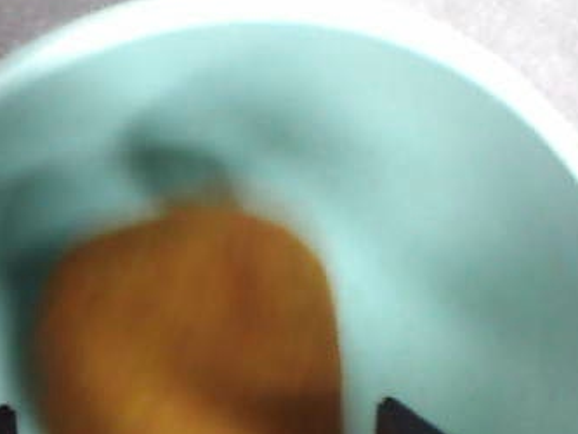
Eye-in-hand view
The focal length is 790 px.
Operator: Tell me how far into the scene the brown kiwifruit at pixel (191, 401) sits, measured from the camera. Give it in cm. Number only.
Robot: 10.3
Operator: What's the depth of pixel (200, 65) in this frame (cm)? Number only.
Robot: 11.9
Operator: What's the spatial distance between the brown kiwifruit at pixel (191, 401) and pixel (573, 285) (cm)? Number only.
Robot: 6.2
Operator: Looking at this photo, what's the depth of pixel (354, 403) (cm)? Number only.
Robot: 15.8
Operator: Of pixel (348, 139) and pixel (177, 360), which lies nearer to the camera?
Robot: pixel (177, 360)
